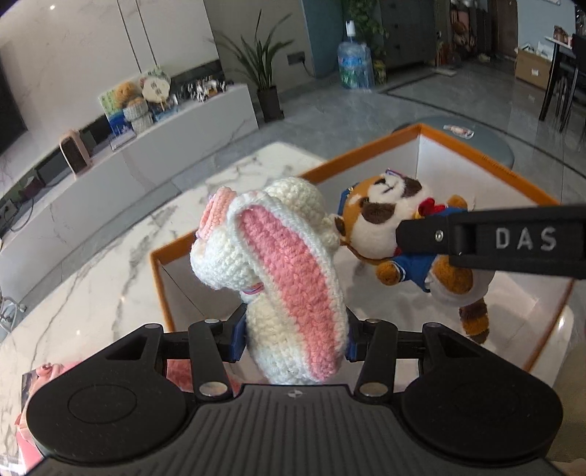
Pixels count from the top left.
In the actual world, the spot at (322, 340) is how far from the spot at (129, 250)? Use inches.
15.4 in
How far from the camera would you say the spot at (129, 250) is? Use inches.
14.9 in
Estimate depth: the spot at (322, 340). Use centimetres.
10.2 cm
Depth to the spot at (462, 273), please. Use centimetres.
11.9 cm
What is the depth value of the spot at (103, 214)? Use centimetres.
118.2 cm
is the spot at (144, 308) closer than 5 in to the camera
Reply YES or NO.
NO
